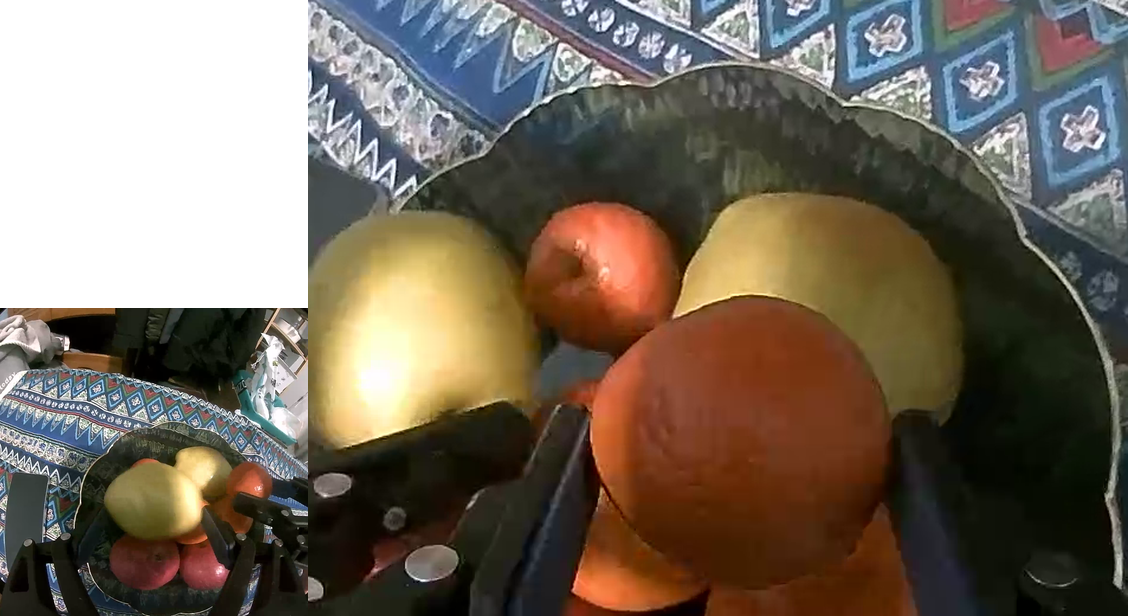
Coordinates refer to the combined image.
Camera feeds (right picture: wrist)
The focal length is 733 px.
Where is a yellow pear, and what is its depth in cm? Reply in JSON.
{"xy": [829, 274], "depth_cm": 16.0}
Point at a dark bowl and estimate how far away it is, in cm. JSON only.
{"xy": [1054, 332], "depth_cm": 15.1}
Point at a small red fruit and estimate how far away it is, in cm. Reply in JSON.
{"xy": [604, 276], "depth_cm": 20.4}
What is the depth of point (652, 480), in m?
0.100
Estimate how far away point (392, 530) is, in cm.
11.2
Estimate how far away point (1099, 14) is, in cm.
20.8
